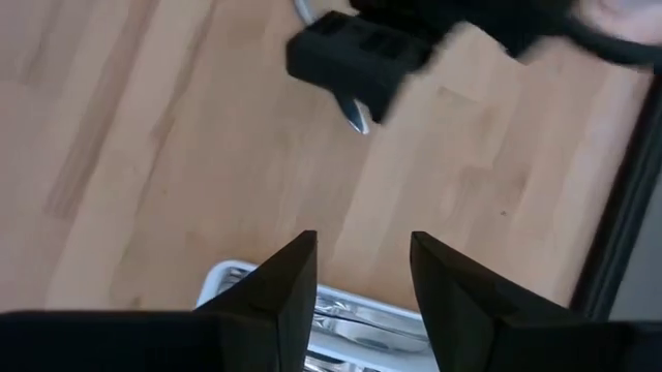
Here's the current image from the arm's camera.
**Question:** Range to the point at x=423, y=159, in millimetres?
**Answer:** 355 millimetres

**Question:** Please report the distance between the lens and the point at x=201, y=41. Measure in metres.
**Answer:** 0.31 metres

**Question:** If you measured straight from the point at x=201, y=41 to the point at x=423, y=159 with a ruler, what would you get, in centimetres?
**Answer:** 25 centimetres

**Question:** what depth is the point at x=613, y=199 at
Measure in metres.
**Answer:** 0.40 metres

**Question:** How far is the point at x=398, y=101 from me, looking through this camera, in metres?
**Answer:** 0.35 metres

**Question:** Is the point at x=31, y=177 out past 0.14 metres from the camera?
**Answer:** yes

